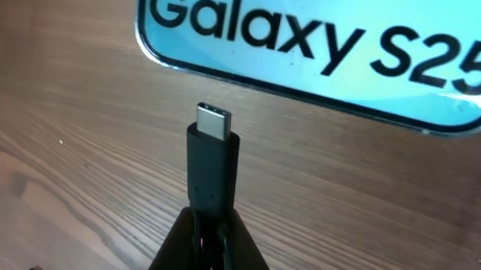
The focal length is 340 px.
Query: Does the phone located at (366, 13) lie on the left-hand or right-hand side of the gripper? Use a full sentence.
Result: Compared with the jaws, the phone located at (366, 13) is off to the right.
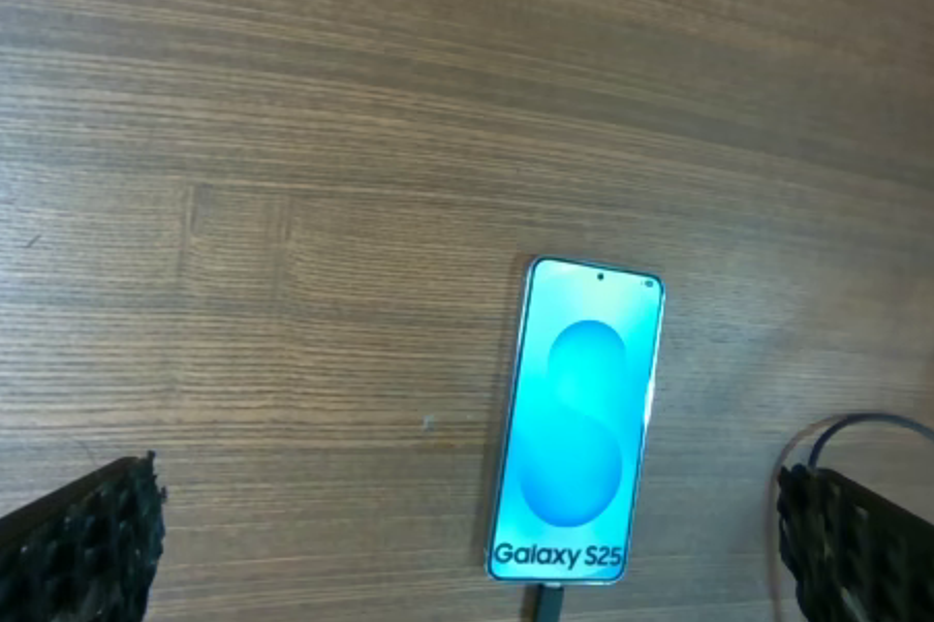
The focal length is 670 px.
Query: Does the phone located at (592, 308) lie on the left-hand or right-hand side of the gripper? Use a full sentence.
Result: Compared with the jaws, the phone located at (592, 308) is off to the right.
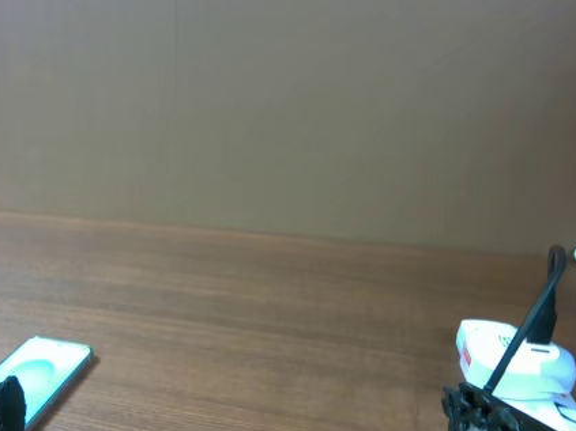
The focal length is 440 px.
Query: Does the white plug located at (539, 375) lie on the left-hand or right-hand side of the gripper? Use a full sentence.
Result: Compared with the jaws, the white plug located at (539, 375) is off to the right.
